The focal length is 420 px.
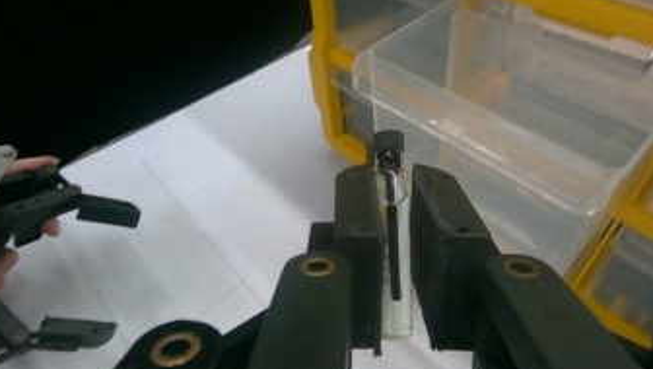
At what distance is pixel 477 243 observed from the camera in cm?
7.3

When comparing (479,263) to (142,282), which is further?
(142,282)

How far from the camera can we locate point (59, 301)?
0.353 m

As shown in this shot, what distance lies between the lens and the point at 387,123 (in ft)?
0.701

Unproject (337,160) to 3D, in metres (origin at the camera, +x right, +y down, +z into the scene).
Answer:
(0.011, -0.025, 0.431)

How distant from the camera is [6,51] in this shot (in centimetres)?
92.8

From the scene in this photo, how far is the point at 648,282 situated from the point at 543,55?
0.149 meters

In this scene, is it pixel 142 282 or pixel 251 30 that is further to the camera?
pixel 251 30

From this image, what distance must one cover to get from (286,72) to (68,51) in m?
0.719

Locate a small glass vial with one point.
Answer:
(387, 156)

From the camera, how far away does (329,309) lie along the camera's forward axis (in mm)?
60

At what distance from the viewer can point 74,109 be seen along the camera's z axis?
1080 mm

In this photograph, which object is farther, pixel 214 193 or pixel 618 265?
pixel 214 193

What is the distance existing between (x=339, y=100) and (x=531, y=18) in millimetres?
205

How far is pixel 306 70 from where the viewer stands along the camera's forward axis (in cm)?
54.3

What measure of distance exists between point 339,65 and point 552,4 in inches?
7.44

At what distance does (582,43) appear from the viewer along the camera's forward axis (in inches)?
7.69

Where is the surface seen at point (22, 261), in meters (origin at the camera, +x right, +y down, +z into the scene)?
(-0.265, 0.067, 0.384)
